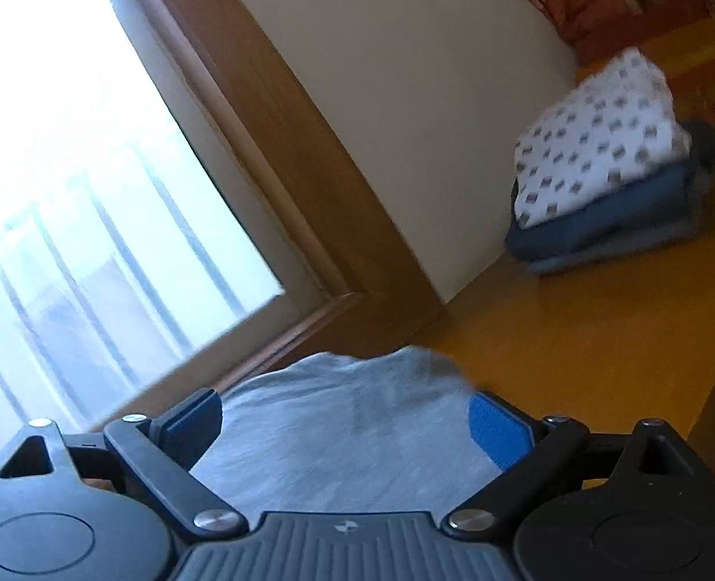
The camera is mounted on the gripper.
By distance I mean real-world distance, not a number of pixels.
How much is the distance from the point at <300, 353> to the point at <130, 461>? I'd say 18.3 inches.
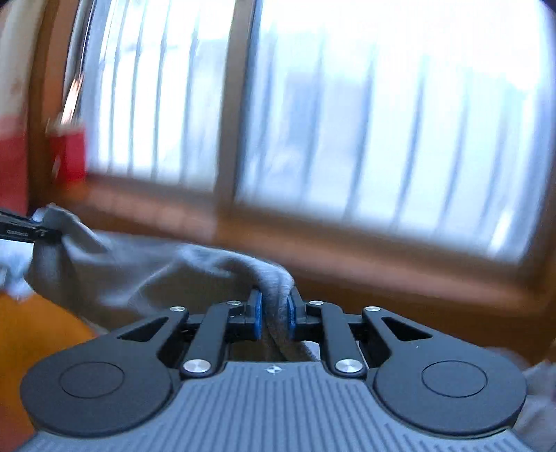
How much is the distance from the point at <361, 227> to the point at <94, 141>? I'd say 35.2 inches.
